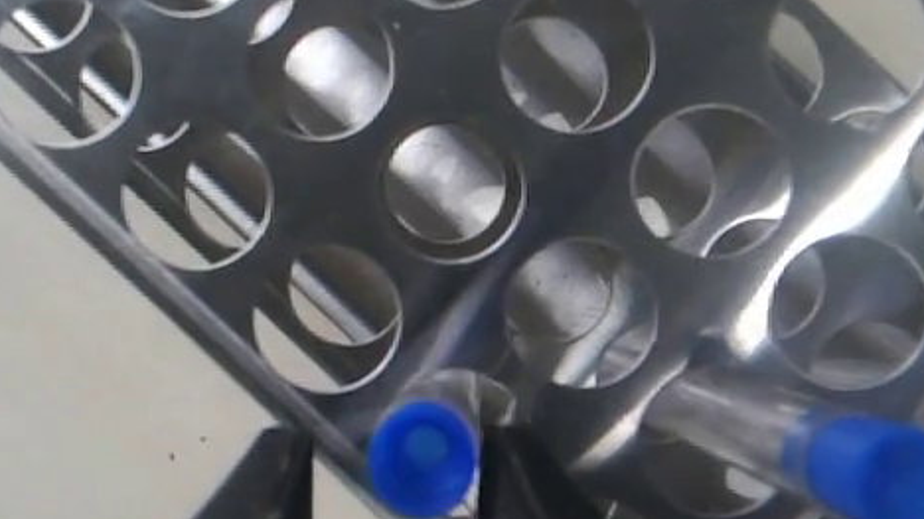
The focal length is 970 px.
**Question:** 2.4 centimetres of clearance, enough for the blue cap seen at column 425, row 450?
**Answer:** yes

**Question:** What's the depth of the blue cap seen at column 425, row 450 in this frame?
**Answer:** Approximately 100 millimetres.

